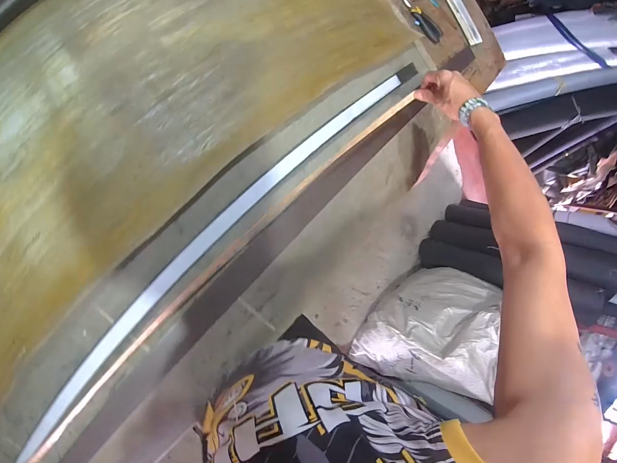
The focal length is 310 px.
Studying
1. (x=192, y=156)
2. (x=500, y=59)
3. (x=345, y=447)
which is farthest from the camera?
(x=500, y=59)

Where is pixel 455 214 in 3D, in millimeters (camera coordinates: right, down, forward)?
(973, -122, 1863)

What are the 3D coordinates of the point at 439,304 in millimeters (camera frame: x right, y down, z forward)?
(639, 344, 1360)

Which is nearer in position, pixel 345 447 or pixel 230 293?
pixel 345 447

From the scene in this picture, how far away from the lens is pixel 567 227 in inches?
49.03

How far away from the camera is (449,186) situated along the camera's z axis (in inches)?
78.65

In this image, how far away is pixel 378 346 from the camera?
1.442 m

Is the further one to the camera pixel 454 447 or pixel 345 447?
pixel 345 447

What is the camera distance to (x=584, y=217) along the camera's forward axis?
1.376m

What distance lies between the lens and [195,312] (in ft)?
1.413

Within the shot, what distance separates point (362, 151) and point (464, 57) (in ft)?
1.889

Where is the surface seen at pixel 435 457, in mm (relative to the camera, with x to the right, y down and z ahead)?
(92, 157, 158)

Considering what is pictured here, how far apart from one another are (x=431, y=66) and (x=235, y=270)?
0.644m

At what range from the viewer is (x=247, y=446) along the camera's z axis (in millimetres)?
209

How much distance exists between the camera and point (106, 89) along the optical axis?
1.100 ft

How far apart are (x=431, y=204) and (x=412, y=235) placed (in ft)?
0.962

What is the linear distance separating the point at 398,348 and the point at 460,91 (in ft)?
4.201

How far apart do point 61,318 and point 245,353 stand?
30.4 cm

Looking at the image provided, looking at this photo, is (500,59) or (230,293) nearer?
(230,293)

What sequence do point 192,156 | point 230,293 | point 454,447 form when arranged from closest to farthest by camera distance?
point 454,447, point 192,156, point 230,293

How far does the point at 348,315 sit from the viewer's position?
5.243ft

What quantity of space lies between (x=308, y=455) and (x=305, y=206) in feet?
1.257

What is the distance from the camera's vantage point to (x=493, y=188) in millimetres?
350
